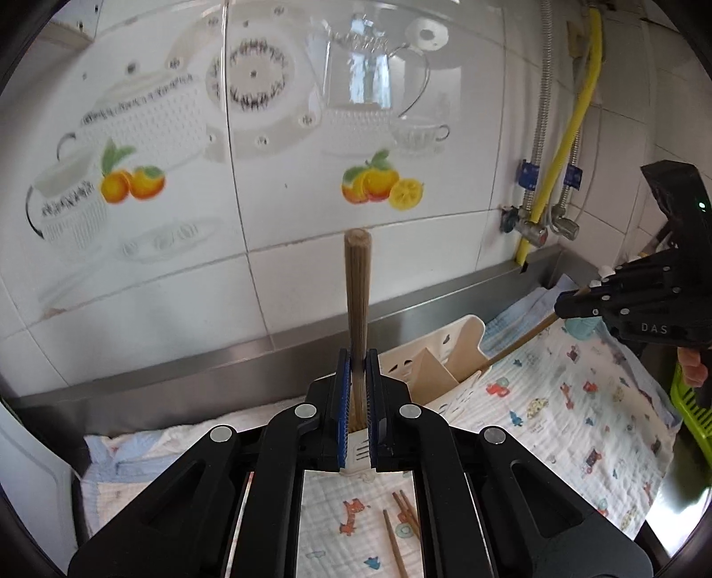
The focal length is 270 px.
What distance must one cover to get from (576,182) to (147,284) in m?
0.634

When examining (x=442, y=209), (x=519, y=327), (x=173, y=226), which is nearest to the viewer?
(x=173, y=226)

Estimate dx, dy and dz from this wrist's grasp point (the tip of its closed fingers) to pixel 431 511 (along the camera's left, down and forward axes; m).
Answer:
(-0.015, 0.010, -0.091)

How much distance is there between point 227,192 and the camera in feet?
0.677

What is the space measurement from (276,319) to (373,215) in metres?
0.158

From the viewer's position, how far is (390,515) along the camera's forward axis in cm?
22.8

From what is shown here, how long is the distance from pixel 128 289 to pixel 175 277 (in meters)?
0.056

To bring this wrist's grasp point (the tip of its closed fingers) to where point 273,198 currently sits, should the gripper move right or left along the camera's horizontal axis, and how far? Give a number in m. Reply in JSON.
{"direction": "left", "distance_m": 0.077}

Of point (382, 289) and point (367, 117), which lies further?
point (382, 289)

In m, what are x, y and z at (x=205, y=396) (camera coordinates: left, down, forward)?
(0.188, 0.134, 0.279)

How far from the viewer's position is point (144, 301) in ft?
0.702

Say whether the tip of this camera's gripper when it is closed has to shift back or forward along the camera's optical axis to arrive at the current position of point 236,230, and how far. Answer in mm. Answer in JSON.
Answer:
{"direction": "forward", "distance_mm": 98}

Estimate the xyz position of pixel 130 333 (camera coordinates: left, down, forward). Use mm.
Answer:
(251, 50, 220)

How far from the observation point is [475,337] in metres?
0.293

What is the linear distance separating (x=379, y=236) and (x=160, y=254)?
0.230m

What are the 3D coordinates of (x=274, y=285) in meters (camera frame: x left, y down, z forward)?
(0.089, -0.002, 0.278)

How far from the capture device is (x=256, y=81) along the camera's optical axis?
0.534 feet

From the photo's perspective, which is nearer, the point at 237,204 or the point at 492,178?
the point at 237,204

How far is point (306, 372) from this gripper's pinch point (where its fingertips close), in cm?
22.4

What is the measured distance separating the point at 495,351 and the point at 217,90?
51.5cm

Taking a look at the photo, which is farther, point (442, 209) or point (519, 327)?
point (519, 327)

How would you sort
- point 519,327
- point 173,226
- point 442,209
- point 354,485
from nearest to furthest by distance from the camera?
point 173,226, point 354,485, point 442,209, point 519,327

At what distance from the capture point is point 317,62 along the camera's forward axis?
0.173 metres

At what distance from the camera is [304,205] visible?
0.807 ft

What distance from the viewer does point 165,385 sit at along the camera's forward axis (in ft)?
0.806

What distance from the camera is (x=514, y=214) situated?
37.2 cm

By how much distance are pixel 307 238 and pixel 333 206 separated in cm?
4.1
